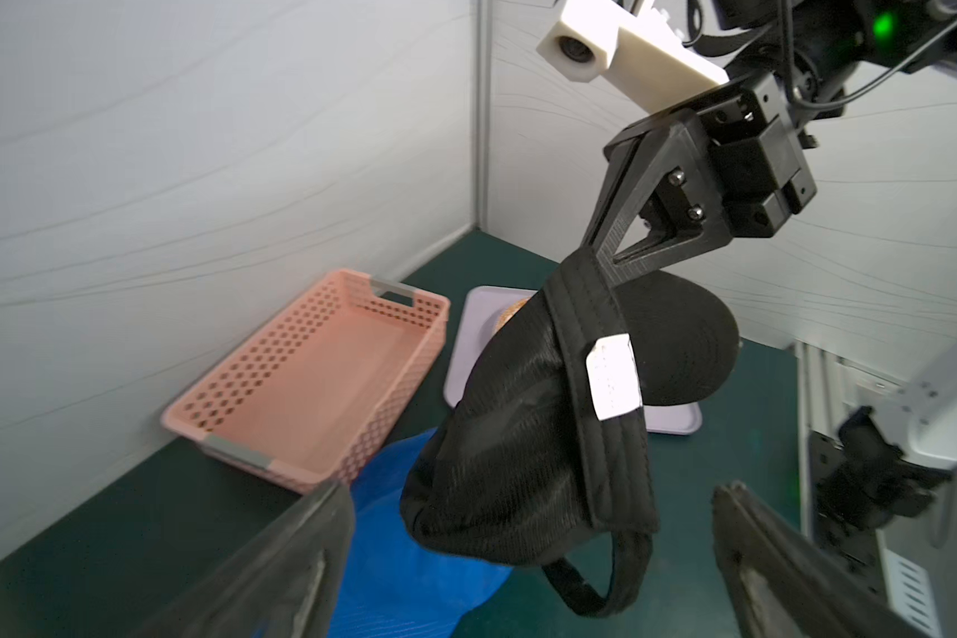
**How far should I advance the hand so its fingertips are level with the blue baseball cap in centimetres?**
Approx. 12.7 centimetres.

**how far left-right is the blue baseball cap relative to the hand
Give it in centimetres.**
Left by 11.1 centimetres.

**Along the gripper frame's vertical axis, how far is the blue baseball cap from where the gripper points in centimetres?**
Down by 29.9 centimetres.

